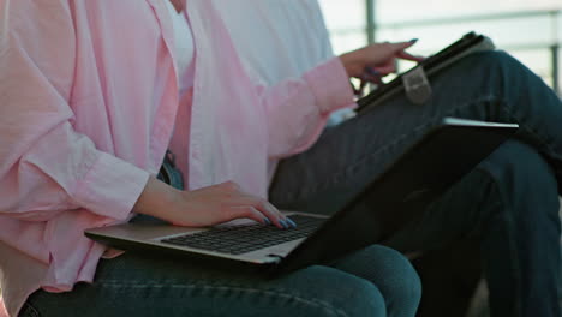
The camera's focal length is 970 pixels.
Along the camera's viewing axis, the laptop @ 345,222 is 86.3 cm out.
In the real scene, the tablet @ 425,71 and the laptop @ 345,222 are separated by 51.1 cm, point to point.
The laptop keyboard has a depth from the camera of 99.0 cm.
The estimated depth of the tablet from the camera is 132.2 cm.
